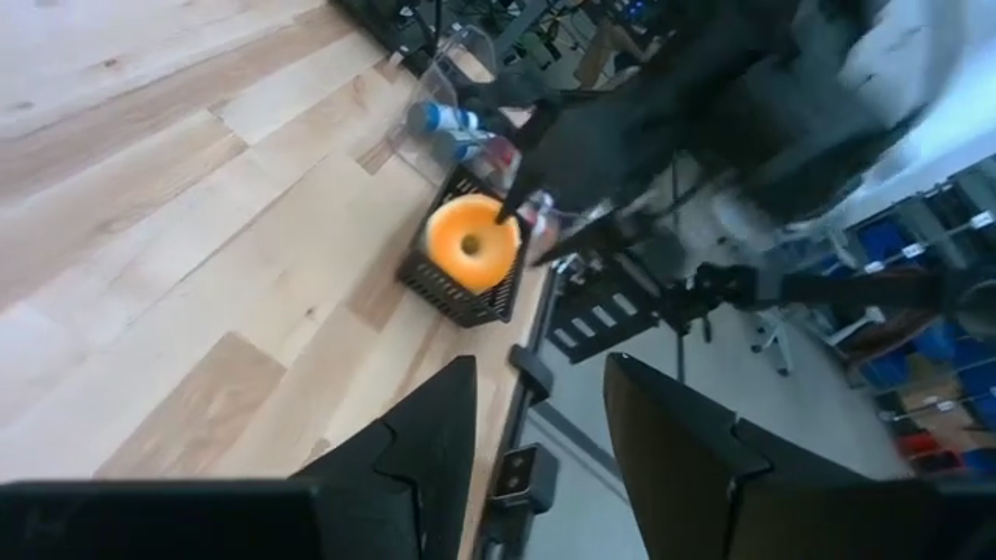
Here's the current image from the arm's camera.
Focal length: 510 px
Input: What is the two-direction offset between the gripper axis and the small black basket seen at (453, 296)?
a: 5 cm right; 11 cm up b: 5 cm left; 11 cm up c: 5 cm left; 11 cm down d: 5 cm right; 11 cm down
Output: c
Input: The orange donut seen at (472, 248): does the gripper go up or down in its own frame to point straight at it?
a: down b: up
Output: a
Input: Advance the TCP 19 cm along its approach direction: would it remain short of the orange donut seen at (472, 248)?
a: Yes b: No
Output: a
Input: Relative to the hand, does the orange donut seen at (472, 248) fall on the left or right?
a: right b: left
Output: b
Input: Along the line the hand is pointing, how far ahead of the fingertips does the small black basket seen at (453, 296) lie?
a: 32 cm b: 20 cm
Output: a
